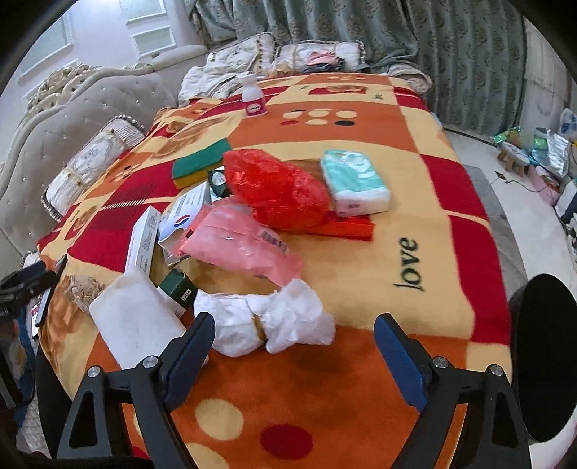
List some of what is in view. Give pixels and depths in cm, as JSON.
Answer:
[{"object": "white foam block", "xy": [133, 318], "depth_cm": 11.6}, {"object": "red plastic bag", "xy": [278, 188], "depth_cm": 14.9}, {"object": "pink plastic bag", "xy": [238, 242], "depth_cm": 15.4}, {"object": "crumpled white paper wad", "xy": [267, 321], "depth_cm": 12.8}, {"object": "small green box", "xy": [177, 290], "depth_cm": 16.0}, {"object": "tissue pack", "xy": [355, 180], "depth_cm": 19.5}]

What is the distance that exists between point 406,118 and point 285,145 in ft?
0.847

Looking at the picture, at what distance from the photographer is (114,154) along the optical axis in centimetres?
71.4

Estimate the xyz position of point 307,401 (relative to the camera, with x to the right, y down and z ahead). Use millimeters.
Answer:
(11, 91, 118)

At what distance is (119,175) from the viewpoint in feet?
1.849

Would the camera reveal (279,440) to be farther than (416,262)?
No

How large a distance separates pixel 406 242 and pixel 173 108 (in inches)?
52.17

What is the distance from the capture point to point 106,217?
1.027 ft

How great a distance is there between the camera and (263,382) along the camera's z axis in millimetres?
129

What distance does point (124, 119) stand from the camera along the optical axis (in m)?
0.790

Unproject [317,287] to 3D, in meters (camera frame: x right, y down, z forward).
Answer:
(0.020, 0.023, 0.165)

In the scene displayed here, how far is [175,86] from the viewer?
1154 mm

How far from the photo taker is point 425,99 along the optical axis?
4.118 feet

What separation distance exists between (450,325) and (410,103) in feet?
1.783

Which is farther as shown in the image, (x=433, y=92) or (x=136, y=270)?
(x=433, y=92)

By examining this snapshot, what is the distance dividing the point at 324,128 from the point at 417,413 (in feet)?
1.283

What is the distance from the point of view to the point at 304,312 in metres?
0.114

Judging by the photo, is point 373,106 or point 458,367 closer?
point 458,367
